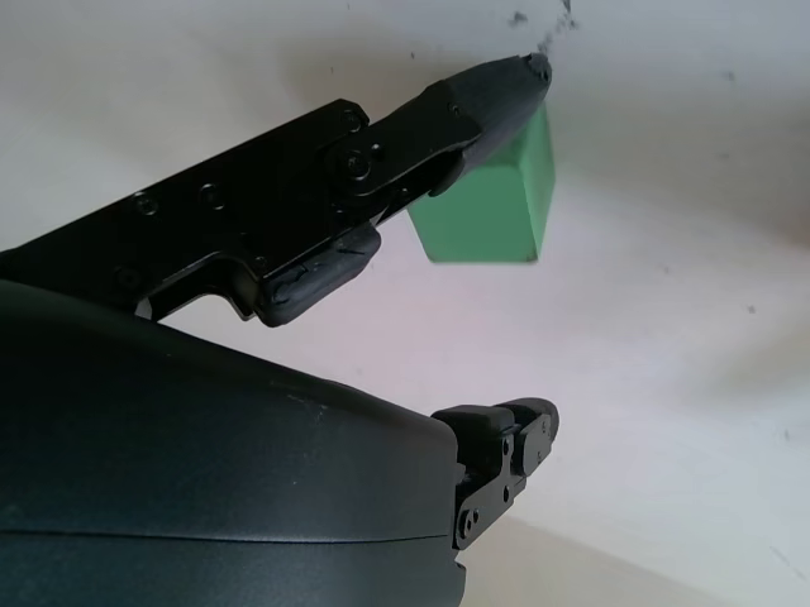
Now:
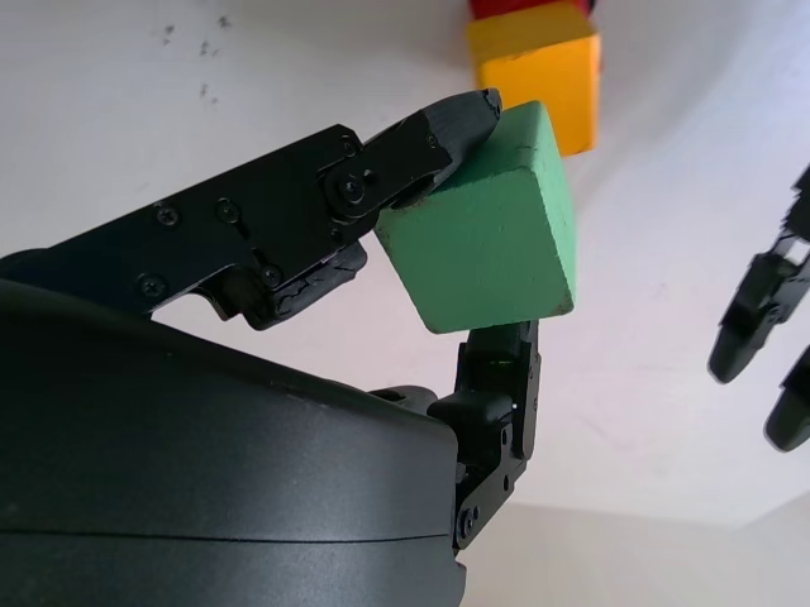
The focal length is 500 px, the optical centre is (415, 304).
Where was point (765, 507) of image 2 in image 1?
out of view
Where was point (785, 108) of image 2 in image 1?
out of view
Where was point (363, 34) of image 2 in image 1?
[683, 192]
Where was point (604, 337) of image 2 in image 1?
out of view
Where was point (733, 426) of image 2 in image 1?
out of view
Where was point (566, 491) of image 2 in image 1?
[714, 580]
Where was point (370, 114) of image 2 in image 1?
[651, 263]
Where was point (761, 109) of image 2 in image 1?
out of view
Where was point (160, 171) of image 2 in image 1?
[389, 260]
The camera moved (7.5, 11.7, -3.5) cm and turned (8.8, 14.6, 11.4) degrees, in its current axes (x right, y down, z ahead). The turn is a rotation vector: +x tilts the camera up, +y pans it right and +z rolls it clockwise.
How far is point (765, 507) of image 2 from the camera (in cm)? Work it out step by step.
Same point in image 1: out of view, so can't triangulate
Depth ≈ 70.6 cm
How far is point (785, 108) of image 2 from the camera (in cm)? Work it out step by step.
Same point in image 1: out of view, so can't triangulate
Depth ≈ 29.7 cm
